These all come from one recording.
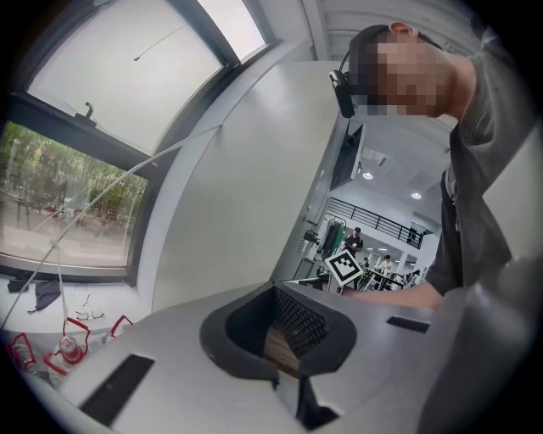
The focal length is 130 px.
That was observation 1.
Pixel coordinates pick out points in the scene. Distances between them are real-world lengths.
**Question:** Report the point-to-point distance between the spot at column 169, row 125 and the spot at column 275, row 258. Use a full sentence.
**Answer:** The Euclidean distance from the spot at column 169, row 125 to the spot at column 275, row 258 measures 31.3 inches.

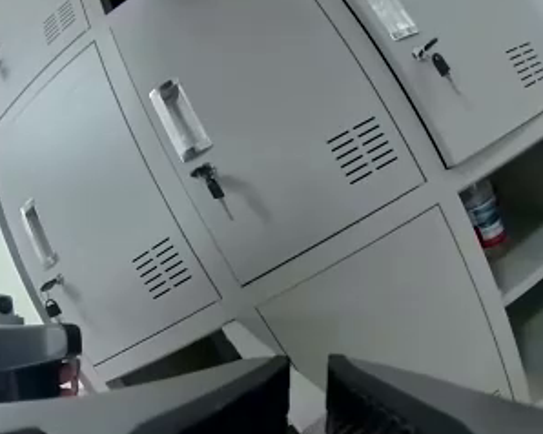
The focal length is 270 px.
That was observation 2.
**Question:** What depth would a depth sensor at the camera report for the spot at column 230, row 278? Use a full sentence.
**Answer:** From the look of it, the spot at column 230, row 278 is 13.3 inches from the camera.

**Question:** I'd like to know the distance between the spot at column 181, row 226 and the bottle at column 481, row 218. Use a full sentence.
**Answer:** Measured in 3D, the distance from the spot at column 181, row 226 to the bottle at column 481, row 218 is 20.8 inches.

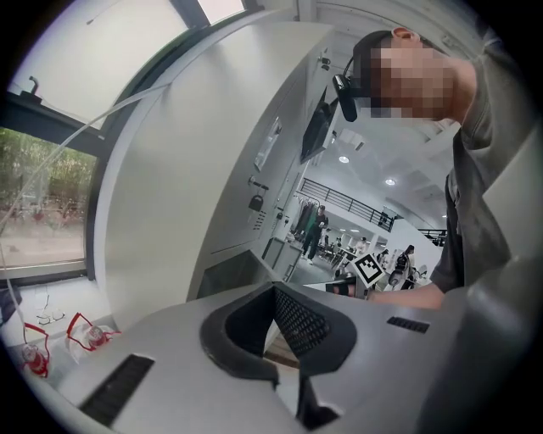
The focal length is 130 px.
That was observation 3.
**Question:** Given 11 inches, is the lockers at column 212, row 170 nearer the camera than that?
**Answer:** yes

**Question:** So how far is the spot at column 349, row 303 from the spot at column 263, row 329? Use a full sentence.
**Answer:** The spot at column 263, row 329 lies at a distance from the spot at column 349, row 303 of about 2.7 inches.

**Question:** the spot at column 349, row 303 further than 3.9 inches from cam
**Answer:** no

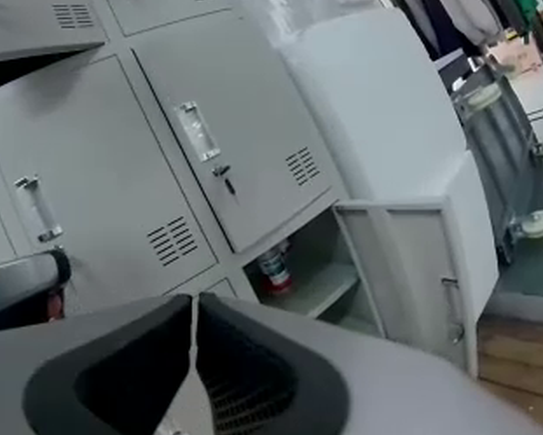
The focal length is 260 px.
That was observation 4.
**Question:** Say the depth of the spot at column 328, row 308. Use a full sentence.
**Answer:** The estimated depth of the spot at column 328, row 308 from the camera is 36.4 inches.

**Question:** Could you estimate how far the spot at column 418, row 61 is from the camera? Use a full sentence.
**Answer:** The camera depth at the spot at column 418, row 61 is 27.1 inches.

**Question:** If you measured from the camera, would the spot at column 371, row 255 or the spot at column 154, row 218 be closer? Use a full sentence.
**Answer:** Of the spot at column 371, row 255 and the spot at column 154, row 218, the camera is closer to the spot at column 154, row 218.

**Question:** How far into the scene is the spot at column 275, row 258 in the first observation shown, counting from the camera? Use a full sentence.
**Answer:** The picture puts the spot at column 275, row 258 in the first observation shown at a depth of 9.8 inches.

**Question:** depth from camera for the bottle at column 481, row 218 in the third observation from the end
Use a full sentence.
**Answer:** The bottle at column 481, row 218 in the third observation from the end lies at roughly 17.3 inches from the camera.

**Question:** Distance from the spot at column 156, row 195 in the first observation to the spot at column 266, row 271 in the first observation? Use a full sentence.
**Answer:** In the real scene, the spot at column 266, row 271 in the first observation and the spot at column 156, row 195 in the first observation are separated by 27.2 inches, point to point.

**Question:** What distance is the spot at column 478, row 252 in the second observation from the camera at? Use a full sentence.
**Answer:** The camera depth at the spot at column 478, row 252 in the second observation is 11.7 inches.

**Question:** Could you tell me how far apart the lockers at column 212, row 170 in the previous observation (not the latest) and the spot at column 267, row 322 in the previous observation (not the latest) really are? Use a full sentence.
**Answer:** As the crow flies, the lockers at column 212, row 170 in the previous observation (not the latest) to the spot at column 267, row 322 in the previous observation (not the latest) is 7.3 inches.

